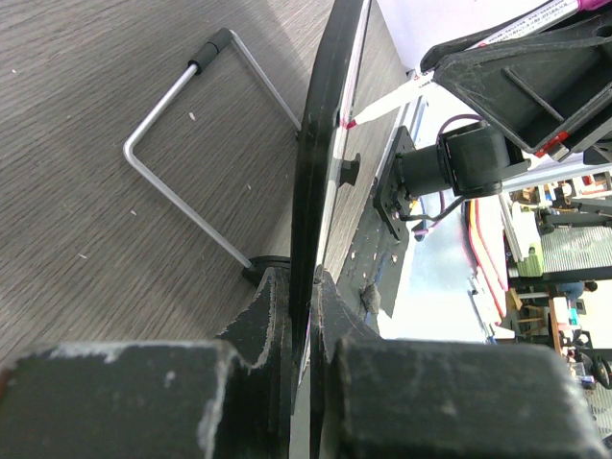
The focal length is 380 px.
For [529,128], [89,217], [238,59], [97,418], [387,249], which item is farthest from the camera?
[387,249]

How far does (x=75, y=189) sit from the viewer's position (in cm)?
17.6

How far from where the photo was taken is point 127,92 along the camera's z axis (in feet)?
0.682

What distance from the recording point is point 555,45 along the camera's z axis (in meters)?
0.186

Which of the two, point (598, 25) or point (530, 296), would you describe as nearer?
point (598, 25)

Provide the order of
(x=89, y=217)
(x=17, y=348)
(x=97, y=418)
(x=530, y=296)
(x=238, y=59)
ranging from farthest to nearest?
(x=530, y=296)
(x=238, y=59)
(x=89, y=217)
(x=17, y=348)
(x=97, y=418)

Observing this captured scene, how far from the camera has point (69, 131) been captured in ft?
0.585

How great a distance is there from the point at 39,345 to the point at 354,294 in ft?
0.896

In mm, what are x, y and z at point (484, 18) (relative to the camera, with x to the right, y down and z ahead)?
(295, -348, 618)

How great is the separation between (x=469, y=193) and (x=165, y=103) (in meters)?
0.367

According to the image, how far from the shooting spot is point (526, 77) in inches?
7.92

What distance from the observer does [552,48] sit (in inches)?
7.38

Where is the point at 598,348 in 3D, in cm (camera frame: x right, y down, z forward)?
(215.2, 87.4, 274.1)

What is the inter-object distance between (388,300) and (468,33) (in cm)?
50.0

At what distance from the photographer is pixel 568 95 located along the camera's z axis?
0.683 feet

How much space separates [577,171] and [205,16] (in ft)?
2.701

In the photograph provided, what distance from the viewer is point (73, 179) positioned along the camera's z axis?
176 millimetres

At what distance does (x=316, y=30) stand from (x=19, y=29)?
313mm

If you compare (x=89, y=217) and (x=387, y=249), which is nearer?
(x=89, y=217)

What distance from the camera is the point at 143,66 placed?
22.0 centimetres

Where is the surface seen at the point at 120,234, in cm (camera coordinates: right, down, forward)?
(-9.4, 0.3, 19.0)

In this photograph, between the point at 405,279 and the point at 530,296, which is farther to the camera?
the point at 530,296

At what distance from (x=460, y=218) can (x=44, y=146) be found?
0.774 meters
